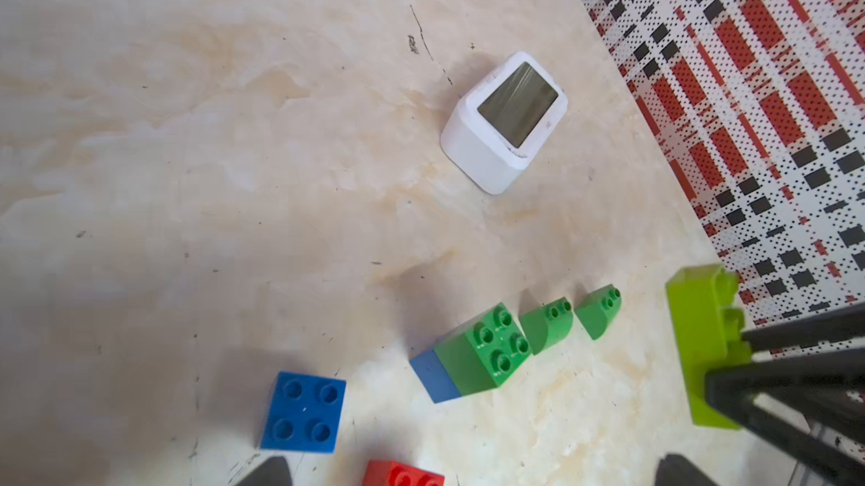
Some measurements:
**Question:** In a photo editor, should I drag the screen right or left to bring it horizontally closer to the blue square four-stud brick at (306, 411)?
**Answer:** left

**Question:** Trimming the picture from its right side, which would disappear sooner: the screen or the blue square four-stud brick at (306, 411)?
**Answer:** the screen

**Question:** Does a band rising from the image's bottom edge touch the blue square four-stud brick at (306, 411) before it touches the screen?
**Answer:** yes

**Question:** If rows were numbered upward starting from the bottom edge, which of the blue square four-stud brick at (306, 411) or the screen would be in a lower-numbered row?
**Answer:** the blue square four-stud brick

